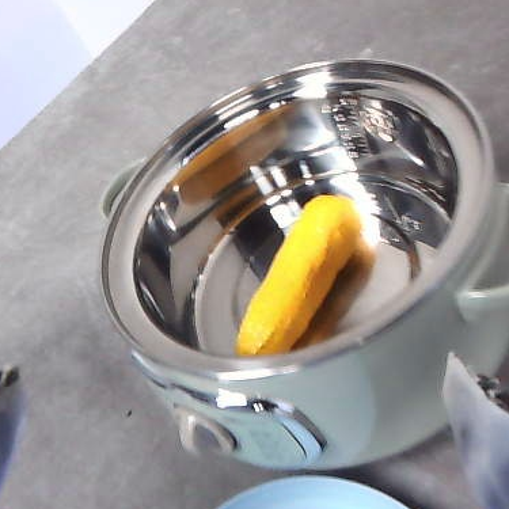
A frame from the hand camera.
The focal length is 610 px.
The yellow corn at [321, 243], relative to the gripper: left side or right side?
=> Right
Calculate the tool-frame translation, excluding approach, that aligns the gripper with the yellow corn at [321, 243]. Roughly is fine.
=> 2 in to the right, then 2 in down
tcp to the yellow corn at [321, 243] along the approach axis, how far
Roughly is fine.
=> 10 in
